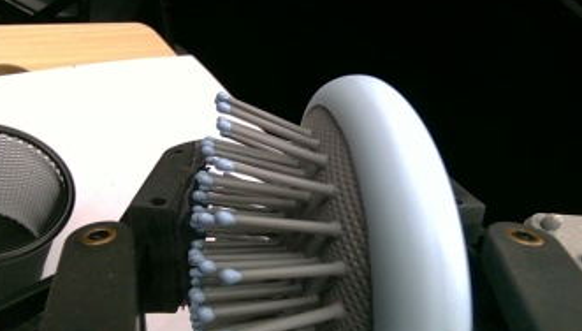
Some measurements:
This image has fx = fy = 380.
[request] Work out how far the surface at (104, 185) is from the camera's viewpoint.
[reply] The surface at (104, 185) has a depth from the camera of 34.4 centimetres.
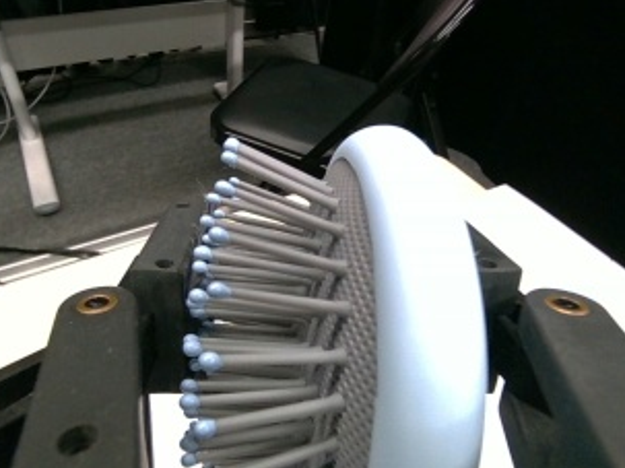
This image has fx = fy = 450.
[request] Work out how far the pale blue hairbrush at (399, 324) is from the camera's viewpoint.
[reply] The pale blue hairbrush at (399, 324) has a depth from the camera of 6.8 centimetres.
